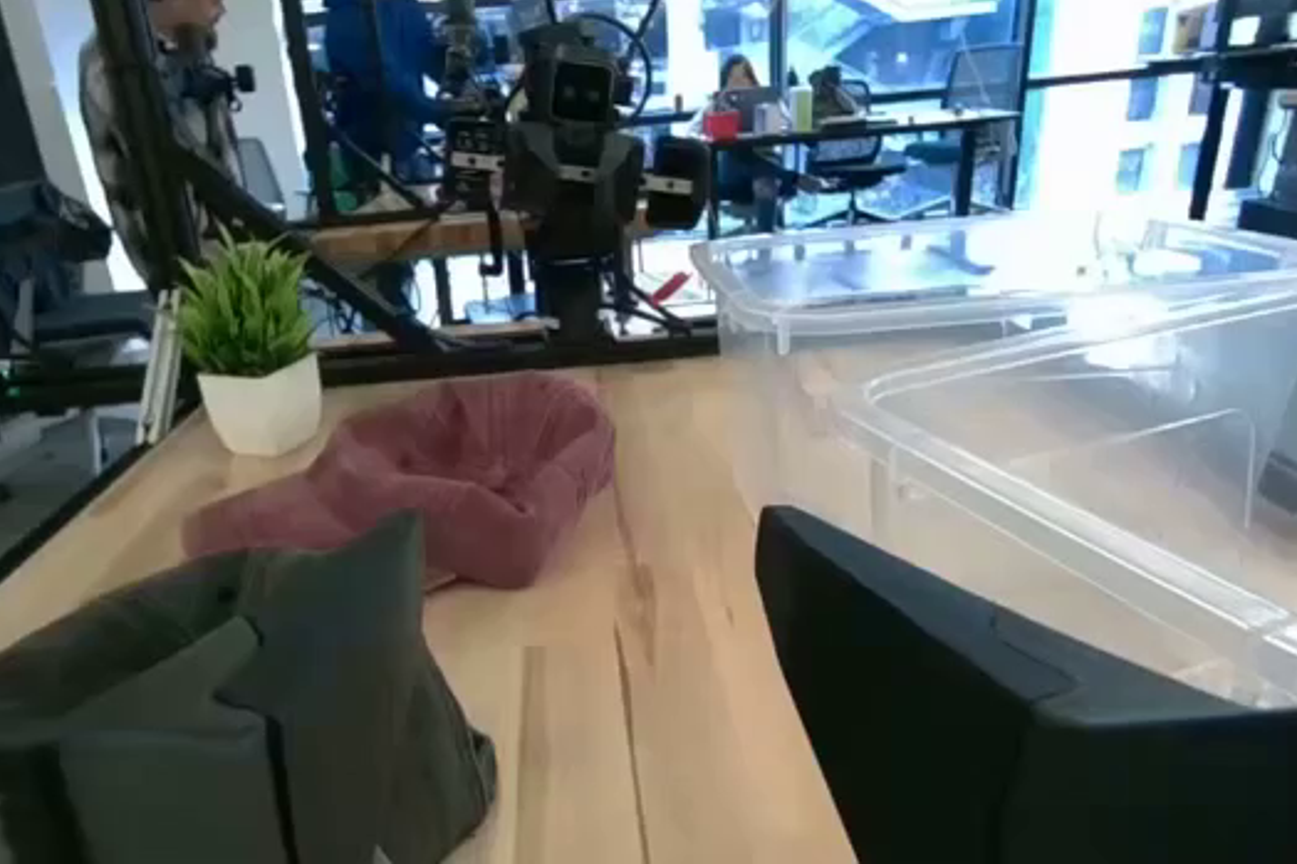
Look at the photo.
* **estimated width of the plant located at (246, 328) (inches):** 3.4
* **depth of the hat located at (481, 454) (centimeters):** 53.7
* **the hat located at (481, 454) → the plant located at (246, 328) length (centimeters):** 19.7
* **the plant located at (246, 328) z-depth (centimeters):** 57.7
